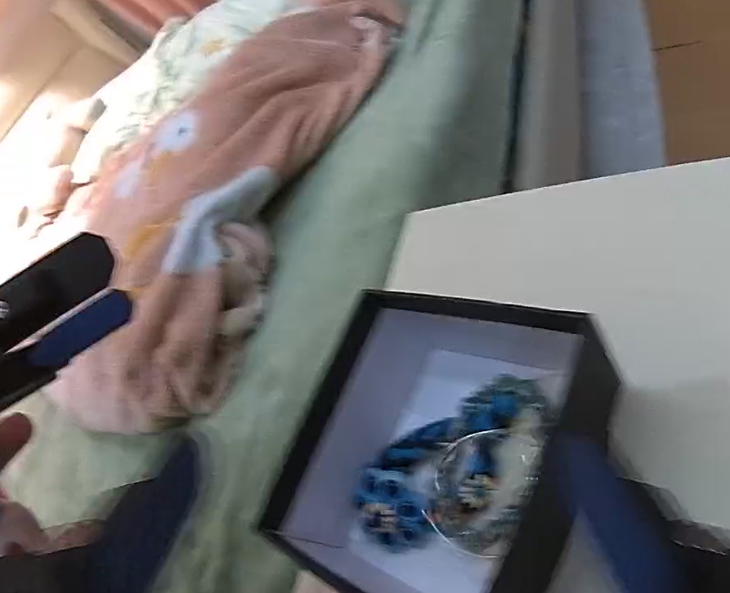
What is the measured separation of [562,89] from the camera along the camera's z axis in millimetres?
688

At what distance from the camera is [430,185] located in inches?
14.49

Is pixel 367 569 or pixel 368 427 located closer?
pixel 367 569

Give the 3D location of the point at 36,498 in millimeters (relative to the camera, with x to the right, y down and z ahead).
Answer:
(-440, 267, 528)

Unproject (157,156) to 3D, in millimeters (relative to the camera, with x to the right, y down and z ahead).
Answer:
(-232, -156, 515)

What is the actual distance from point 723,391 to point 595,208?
116mm

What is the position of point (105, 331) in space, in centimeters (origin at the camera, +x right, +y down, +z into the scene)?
(-12.7, 1.7, 22.3)

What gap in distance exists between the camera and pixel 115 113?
3.968 feet

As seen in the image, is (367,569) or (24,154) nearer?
(367,569)

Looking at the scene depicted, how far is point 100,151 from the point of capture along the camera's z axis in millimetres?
1151

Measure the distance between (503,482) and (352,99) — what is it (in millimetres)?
390

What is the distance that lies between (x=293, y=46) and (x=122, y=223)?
267 mm

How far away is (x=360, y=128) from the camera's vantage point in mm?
444

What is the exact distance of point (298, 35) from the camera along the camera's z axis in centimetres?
50.0

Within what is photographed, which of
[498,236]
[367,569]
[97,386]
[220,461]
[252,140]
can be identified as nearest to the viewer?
[367,569]

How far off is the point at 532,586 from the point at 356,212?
11.22 inches

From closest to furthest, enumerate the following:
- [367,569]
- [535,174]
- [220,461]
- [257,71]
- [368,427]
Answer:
[367,569] < [368,427] < [220,461] < [257,71] < [535,174]

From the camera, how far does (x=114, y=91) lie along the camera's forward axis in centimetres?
135.1

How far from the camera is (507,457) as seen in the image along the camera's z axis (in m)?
0.20

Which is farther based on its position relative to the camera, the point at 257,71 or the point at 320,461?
the point at 257,71

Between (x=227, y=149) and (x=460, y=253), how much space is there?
0.877 ft

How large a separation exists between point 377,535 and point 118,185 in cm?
56.8

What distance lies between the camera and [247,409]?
33.0cm
